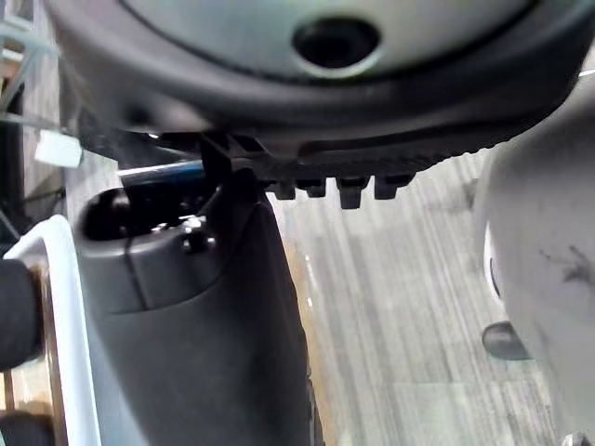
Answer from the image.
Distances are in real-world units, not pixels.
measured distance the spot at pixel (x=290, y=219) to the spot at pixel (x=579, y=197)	687mm.
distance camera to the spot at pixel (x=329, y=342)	773mm.
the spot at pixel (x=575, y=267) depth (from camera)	135mm.
